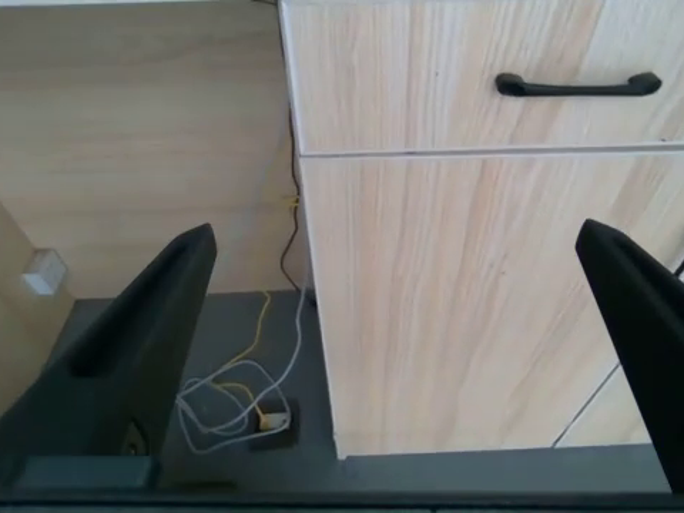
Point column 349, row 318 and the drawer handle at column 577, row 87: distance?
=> 37.3 cm
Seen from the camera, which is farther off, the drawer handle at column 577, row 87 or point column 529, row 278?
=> Point column 529, row 278
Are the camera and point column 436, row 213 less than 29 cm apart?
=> No
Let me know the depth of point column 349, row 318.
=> 60.7 cm
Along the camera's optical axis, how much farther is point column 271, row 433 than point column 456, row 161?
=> 72.0 cm
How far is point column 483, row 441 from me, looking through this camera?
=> 99.5 cm
